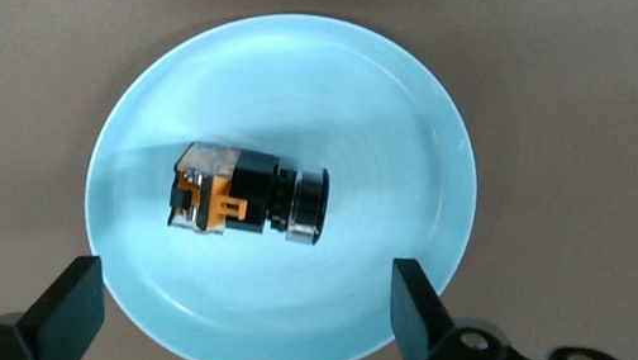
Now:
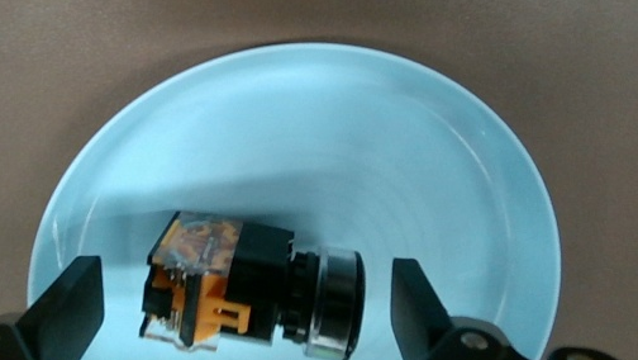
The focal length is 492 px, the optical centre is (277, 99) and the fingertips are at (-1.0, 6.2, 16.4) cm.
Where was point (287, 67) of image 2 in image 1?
[274, 33]
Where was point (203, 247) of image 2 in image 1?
[213, 163]
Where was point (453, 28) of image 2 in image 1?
[397, 5]
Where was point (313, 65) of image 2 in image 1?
[292, 31]
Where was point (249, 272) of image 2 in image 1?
[246, 178]
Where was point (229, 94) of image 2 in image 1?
[231, 53]
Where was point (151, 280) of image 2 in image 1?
[176, 183]
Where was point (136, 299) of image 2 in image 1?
[164, 199]
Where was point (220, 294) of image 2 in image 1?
[226, 193]
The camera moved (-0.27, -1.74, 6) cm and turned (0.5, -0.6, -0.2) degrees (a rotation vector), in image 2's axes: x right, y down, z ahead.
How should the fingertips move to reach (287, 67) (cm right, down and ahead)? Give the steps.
In image 1: (274, 33)
Lens distortion: small
Without the rotation = (274, 33) rotated by (-0.5, 0.6, 0.2) degrees = (279, 37)
Shift in y = 37 − 67 = -30 px
Pixels from centre = 37 − 99 = -62 px
Depth = (focal length × move down − pixels from centre × move ahead) ÷ shift = (492 × (-1.74) − (-62) × 6) ÷ (-30) = (-856.08 − (-372)) ÷ (-30) = -484.08 ÷ (-30) = 16.1 cm
Right of the camera = (x − centre x) × depth ÷ focal length = (287 − 277) × 16.1 ÷ 492 = 0.3 cm
Down from the camera = (y − centre y) × depth ÷ focal length = (67 − 99) × 16.1 ÷ 492 = -1.0 cm
Offset = (right, down, depth) − fingertips = (0.3, -1.0, 16.1) − (-1.0, 6.2, 16.4) = (1.3, -7.2, -0.3) cm
Between the fingers? no
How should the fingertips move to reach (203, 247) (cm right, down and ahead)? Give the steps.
In image 1: (213, 163)
Lens distortion: small
Without the rotation = (213, 163) rotated by (-0.5, 0.6, 0.2) degrees = (218, 167)
Shift in y = 167 − 247 = -80 px
Pixels from centre = 167 − 99 = 68 px
Depth = (focal length × move down − pixels from centre × move ahead) ÷ shift = (492 × (-1.74) − 68 × 6) ÷ (-80) = (-856.08 − 408) ÷ (-80) = -1264.08 ÷ (-80) = 15.8 cm
Right of the camera = (x − centre x) × depth ÷ focal length = (203 − 277) × 15.8 ÷ 492 = -2.4 cm
Down from the camera = (y − centre y) × depth ÷ focal length = (247 − 99) × 15.8 ÷ 492 = 4.8 cm
Offset = (right, down, depth) − fingertips = (-2.4, 4.8, 15.8) − (-1.0, 6.2, 16.4) = (-1.4, -1.4, -0.6) cm
Between the fingers? maybe
